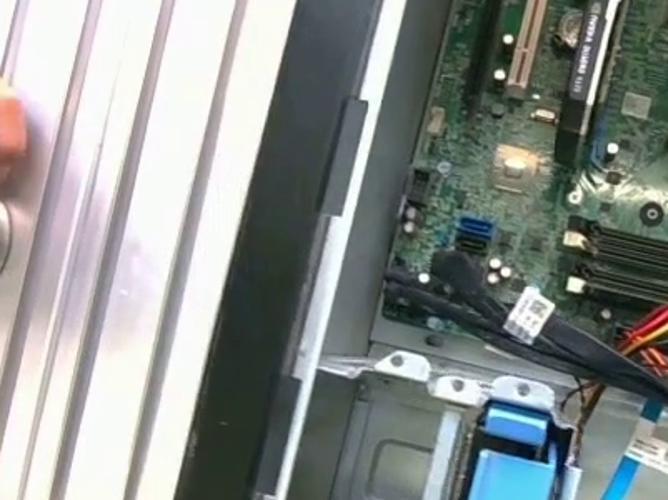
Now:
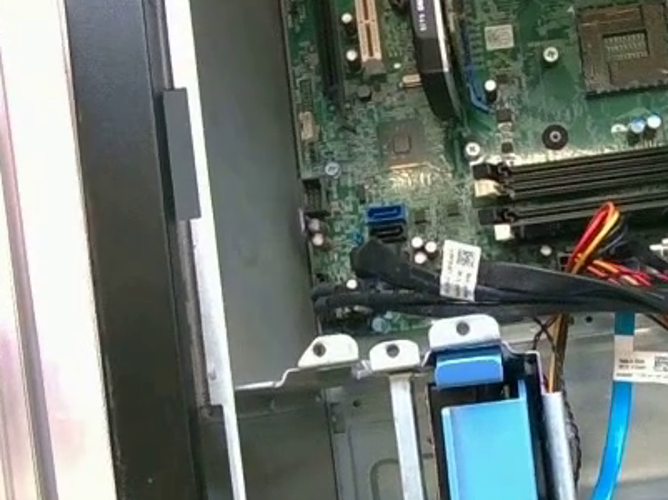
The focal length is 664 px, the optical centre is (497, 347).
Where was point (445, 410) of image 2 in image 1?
[484, 452]
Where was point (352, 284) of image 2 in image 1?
[424, 277]
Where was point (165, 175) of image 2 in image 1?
[327, 173]
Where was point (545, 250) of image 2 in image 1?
[605, 314]
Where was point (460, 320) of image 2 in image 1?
[524, 381]
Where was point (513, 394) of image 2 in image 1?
[544, 457]
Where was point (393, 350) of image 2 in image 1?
[458, 385]
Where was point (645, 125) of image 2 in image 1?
out of view
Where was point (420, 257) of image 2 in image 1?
[493, 277]
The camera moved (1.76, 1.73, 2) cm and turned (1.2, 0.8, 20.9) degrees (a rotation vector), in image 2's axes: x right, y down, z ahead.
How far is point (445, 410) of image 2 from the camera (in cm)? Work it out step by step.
Match in image 1: (484, 452)
Lens distortion: small
Corrected for the turn = (484, 452) rotated by (-1.2, -0.8, -20.9) degrees = (516, 465)
Parallax in x = 516 - 445 = 71 px
Pixels from centre = 516 - 497 = 19 px
Depth = (focal length * move right - pixels from centre * move ahead) / parallax = (664 * 1.76 - 19 * 2) / 71 = (1168.64 - 38) / 71 = 1130.64 / 71 = 15.9 cm
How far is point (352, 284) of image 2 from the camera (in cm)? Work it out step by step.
Match in image 1: (424, 277)
Lens distortion: small
Corrected for the turn = (424, 277) rotated by (-1.2, -0.8, -20.9) degrees = (397, 323)
Parallax in x = 397 - 352 = 45 px
Pixels from centre = 397 - 497 = -100 px
Depth = (focal length * move right - pixels from centre * move ahead) / parallax = (664 * 1.76 - (-100) * 2) / 45 = (1168.64 - (-200)) / 45 = 1368.64 / 45 = 30.4 cm
